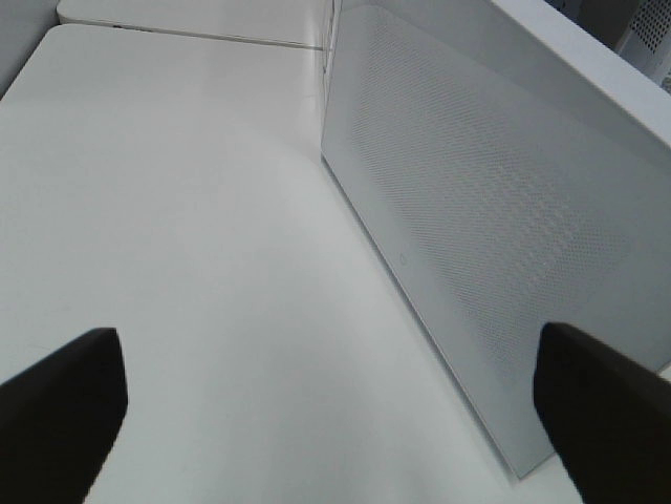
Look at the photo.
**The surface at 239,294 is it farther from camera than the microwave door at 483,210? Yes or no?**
yes

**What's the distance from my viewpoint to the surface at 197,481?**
33.4 cm

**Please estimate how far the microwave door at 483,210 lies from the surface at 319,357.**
17.1 cm

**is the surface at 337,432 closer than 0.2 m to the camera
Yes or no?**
no

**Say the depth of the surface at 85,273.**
42.9 cm

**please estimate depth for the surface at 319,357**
39.9 cm

